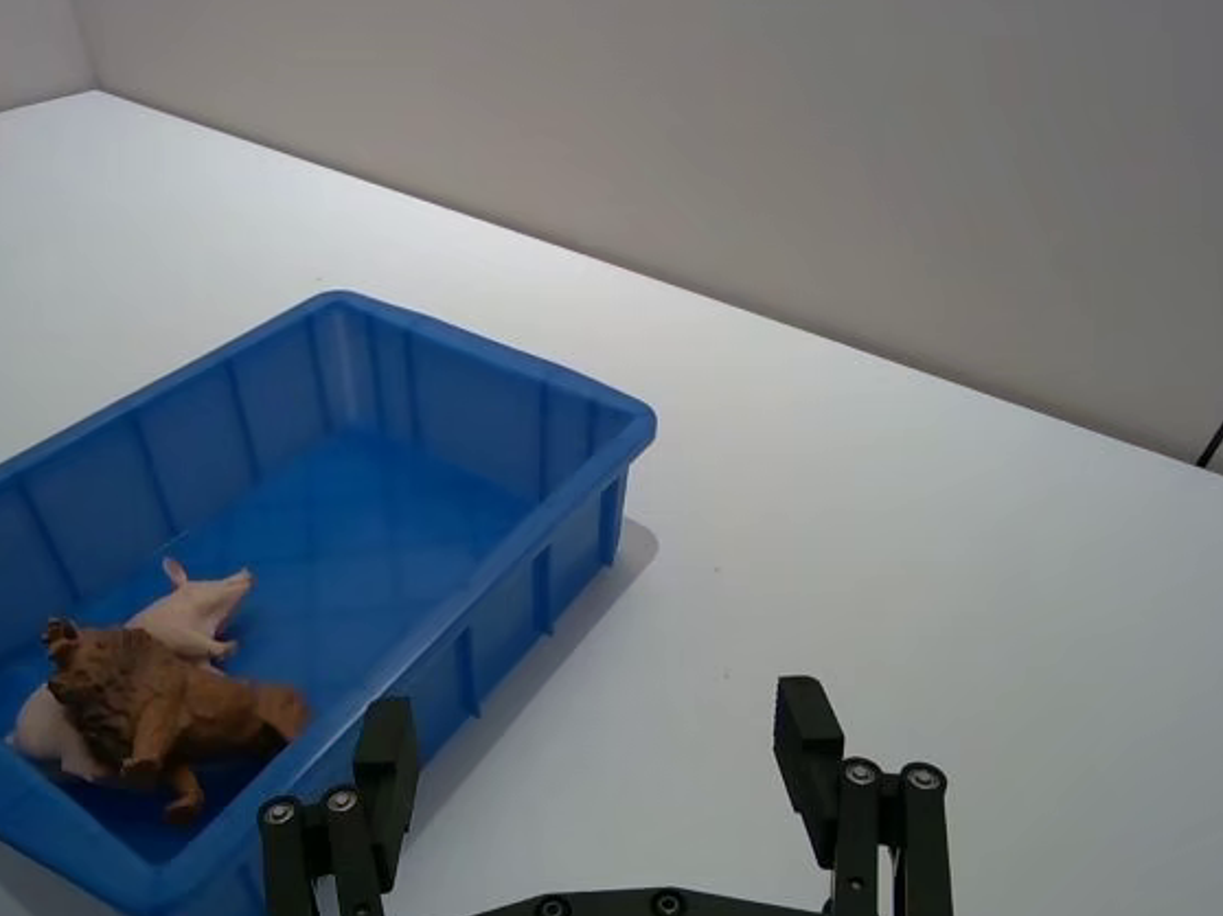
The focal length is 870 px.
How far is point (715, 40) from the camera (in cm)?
48.9
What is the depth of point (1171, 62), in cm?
38.0
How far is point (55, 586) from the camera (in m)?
0.326
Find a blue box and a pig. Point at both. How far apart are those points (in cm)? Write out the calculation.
Blue box: at (415, 481), depth ≈ 41.0 cm
Pig: at (187, 621), depth ≈ 31.0 cm
Difference across the image ≈ 8.3 cm
Depth difference = 41.0 - 31.0 = 10.0 cm
Total distance = √(difference across the image² + depth difference²) = √(8.3² + 10.0²) = 13.0 cm
